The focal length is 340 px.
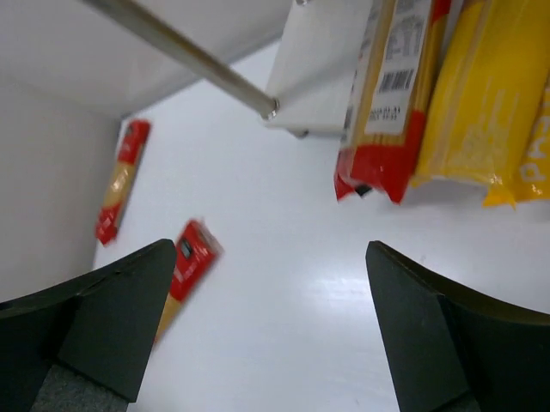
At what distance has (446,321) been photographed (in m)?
0.08

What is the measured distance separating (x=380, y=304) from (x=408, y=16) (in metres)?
0.27

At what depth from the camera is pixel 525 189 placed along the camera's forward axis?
0.715ft

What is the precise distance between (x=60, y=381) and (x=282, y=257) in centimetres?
37.4

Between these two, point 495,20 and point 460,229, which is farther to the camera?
point 460,229

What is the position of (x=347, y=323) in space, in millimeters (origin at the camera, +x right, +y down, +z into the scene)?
(71, 131, 368)

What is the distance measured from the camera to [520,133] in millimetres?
214

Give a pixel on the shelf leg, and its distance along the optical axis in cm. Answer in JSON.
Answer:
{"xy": [190, 56], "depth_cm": 32.5}

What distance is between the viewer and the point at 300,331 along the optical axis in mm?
401

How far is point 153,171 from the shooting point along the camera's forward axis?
711 mm

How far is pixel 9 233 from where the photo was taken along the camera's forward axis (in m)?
0.72

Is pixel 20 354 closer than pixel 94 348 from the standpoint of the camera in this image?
Yes

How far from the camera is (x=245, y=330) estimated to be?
1.485ft

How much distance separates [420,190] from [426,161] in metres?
0.10

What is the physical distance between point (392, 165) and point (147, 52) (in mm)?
555

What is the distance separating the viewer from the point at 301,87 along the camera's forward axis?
1.319 feet

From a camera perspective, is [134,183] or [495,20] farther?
[134,183]

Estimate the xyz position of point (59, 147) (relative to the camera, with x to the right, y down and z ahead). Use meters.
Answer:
(-0.542, -0.137, 0.811)
